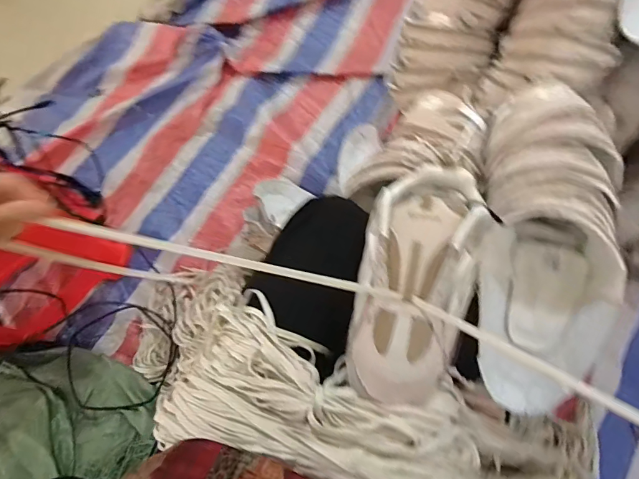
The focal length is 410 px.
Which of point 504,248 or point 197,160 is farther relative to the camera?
point 197,160

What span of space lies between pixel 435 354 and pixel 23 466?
0.67 meters

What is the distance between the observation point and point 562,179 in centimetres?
49.0

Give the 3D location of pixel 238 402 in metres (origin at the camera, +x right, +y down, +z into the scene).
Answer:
(-0.081, 0.164, 0.417)

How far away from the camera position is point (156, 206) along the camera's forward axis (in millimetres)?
878

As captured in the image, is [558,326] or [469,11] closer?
[558,326]

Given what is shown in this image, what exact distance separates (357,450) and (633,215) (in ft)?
2.11

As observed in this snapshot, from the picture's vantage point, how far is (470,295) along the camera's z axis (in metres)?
0.47

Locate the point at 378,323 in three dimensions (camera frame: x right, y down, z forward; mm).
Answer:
(61, 88, 430)

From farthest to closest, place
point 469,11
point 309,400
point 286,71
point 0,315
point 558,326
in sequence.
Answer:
point 286,71 > point 0,315 > point 469,11 > point 558,326 > point 309,400

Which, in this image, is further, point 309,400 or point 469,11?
point 469,11

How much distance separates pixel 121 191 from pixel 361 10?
0.71 m

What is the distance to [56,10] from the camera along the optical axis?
1326 mm

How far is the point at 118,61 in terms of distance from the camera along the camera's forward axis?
97.9cm

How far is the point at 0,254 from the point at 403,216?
59.4cm

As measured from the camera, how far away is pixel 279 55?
0.98 m

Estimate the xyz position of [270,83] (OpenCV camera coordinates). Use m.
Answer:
(-0.113, -0.363, 0.957)

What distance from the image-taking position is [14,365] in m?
0.74

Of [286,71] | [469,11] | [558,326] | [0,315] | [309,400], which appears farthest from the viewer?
[286,71]

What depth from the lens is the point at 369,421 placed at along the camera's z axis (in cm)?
40.1

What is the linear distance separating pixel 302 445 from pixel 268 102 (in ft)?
2.45

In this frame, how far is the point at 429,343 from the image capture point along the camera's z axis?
1.376 feet

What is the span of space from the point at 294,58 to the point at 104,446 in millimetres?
876
